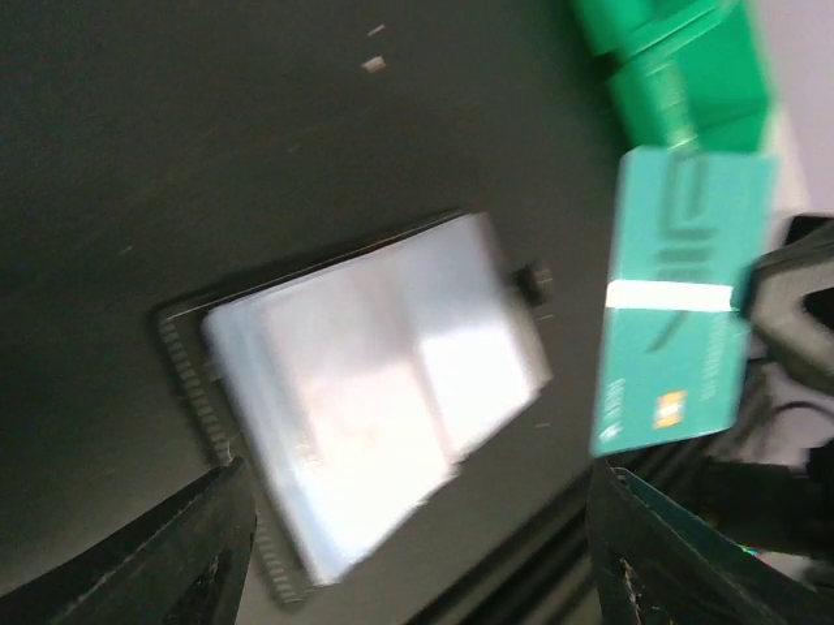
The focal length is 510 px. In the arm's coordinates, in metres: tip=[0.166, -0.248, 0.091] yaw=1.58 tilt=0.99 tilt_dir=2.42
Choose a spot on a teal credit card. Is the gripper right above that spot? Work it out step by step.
Teal credit card: at (693, 214)
Spot straight below the gripper: (223, 468)
Gap right in the picture: about 0.074 m
Gap up in the picture: about 0.069 m
Picture right, in the arm's axes = (cos(yaw), sin(yaw)) = (cos(1.58), sin(1.58)) = (-0.009, 1.000)
Picture up, in the arm's axes = (-sin(yaw), cos(yaw)) = (-1.000, -0.009)
Move = gap right * picture right + gap up * picture up = 0.074 * (-0.009, 1.000) + 0.069 * (-1.000, -0.009) = (-0.070, 0.073) m
Target = tip + move = (0.166, -0.248) + (-0.070, 0.073) = (0.096, -0.175) m
Length of the move = sqrt((-0.070)^2 + 0.073^2) = 0.101 m
Lined up (within 0.02 m)? 0.101 >= 0.02, so no
